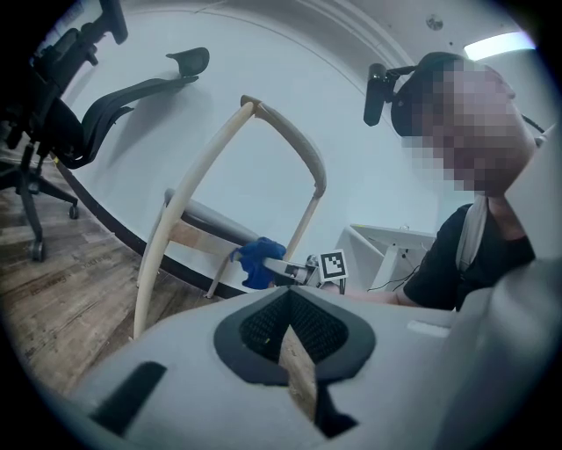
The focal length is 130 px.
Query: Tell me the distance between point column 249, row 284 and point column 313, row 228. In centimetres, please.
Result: 61.0 centimetres.
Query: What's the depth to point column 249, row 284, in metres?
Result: 0.284 metres.
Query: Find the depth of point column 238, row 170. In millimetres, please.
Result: 657 millimetres.
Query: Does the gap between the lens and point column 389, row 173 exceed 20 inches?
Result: Yes.
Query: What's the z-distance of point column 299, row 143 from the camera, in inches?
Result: 10.0 inches.
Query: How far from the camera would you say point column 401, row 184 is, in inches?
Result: 46.3 inches.
